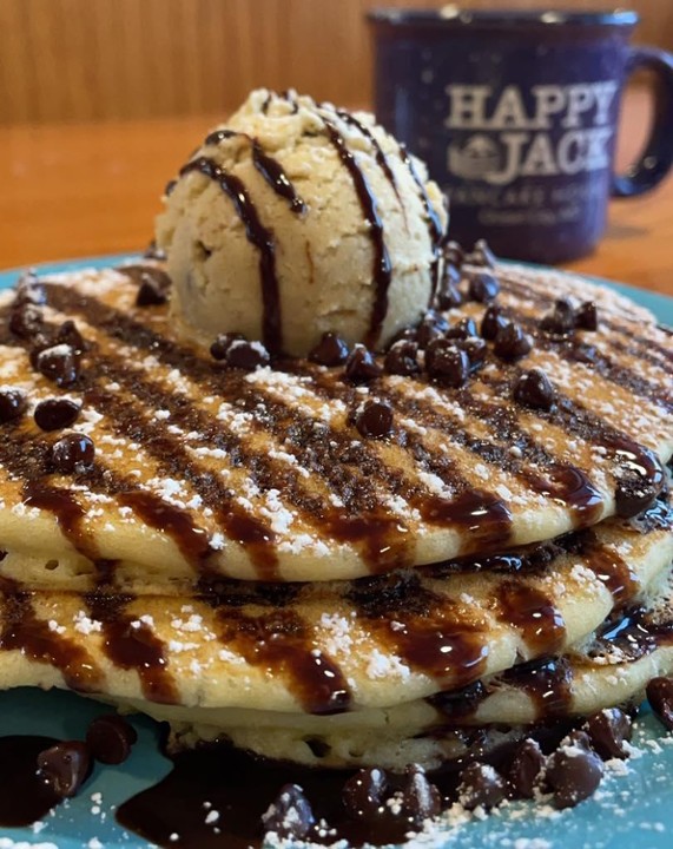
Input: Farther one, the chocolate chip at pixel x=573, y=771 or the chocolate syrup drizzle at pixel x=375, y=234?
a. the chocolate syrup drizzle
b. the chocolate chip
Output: a
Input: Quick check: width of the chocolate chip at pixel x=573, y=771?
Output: 0.8 centimeters
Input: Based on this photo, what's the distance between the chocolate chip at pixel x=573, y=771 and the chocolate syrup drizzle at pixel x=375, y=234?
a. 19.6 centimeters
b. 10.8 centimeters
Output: b
